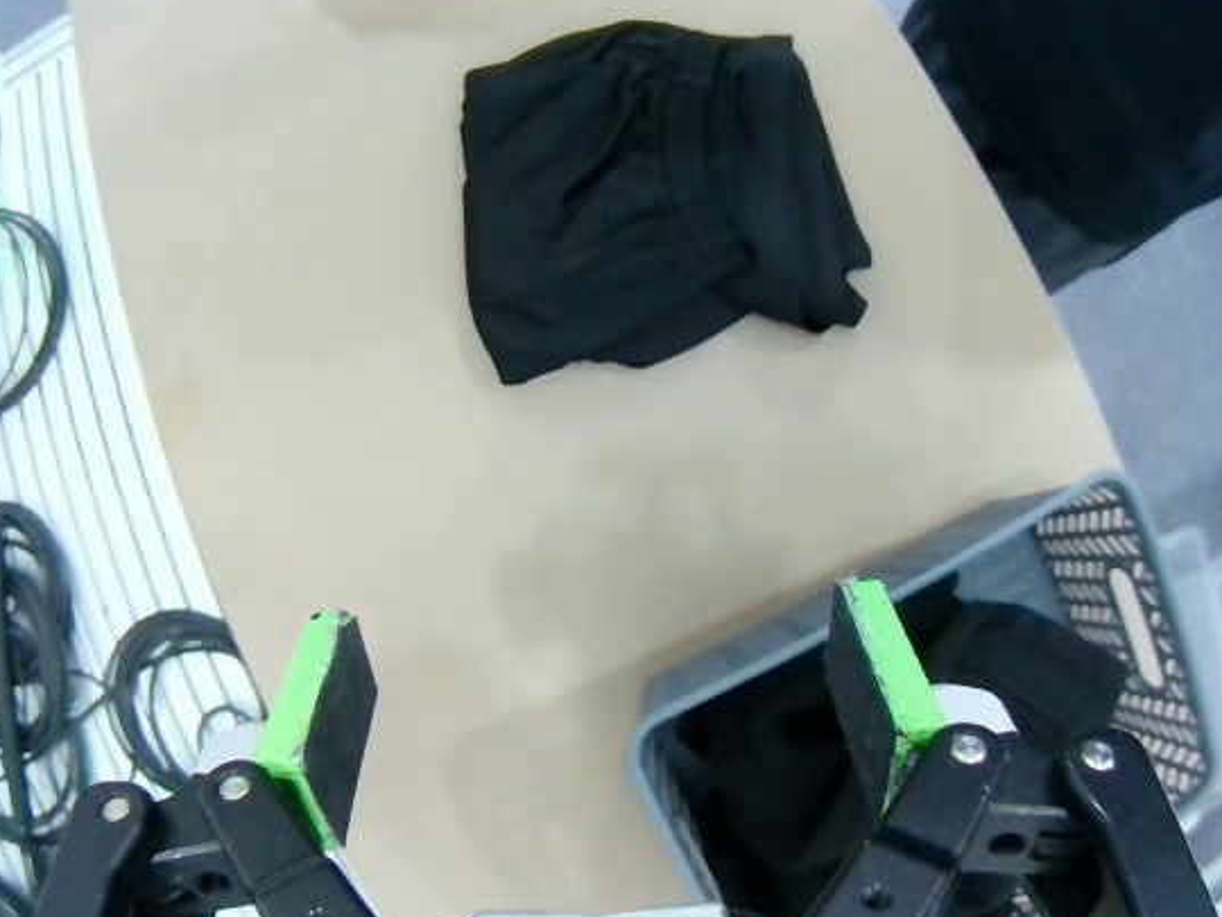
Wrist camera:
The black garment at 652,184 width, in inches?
9.4 inches
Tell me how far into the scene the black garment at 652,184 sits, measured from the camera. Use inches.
19.1 inches
